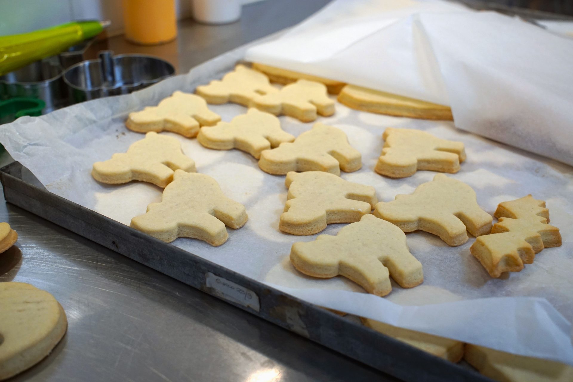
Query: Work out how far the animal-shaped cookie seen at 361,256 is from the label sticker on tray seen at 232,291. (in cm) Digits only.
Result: 8.8
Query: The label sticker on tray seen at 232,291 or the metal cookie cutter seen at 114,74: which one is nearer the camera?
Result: label sticker on tray
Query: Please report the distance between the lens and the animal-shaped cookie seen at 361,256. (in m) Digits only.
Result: 0.501
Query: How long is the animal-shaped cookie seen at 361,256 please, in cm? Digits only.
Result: 8.4
